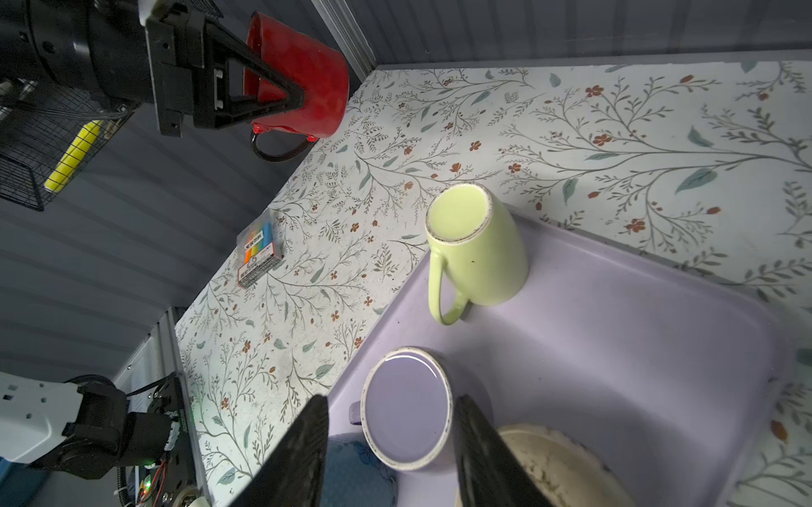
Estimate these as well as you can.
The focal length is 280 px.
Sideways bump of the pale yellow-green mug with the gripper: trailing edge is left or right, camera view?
left

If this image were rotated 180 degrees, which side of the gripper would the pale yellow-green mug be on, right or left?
left

